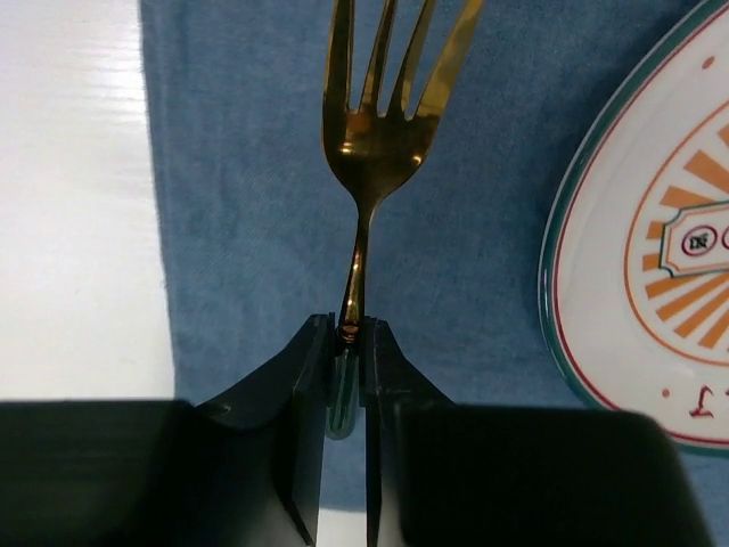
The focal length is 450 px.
The depth at the gold fork at (370, 148) is 0.126 metres.
Judging by eye, point (594, 56) is 0.138 metres from the camera.
Point (705, 365) lies at roughly 0.191 metres from the camera.
Depth comparison of point (324, 334) and point (152, 70): the farther is point (152, 70).
A straight line from point (324, 334) to the gold fork at (370, 148) would be 0.054 metres long.
The depth at point (297, 169) is 0.159 metres.
The real-world distance between point (594, 56) and point (29, 221) is approximately 0.217 metres.
Point (29, 221) has a depth from the camera of 0.179 metres.
